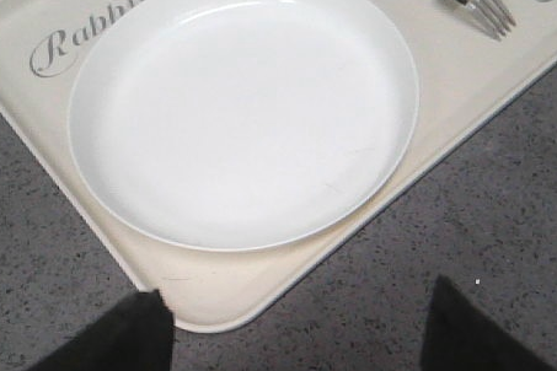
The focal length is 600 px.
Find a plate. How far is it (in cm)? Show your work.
Position in the image: (242, 108)
Endpoints: (69, 109), (417, 109)
Size in the image = 417 - 69 = 348 px
Actual size ≈ 18.4 cm
Distance = focal length * actual size / size in the image = 600 * 18.4 / 348 = 31.7 cm
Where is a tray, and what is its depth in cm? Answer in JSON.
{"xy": [23, 46], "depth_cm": 37.5}
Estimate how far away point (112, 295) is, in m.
0.29
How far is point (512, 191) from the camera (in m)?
0.30
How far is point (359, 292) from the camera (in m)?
0.28
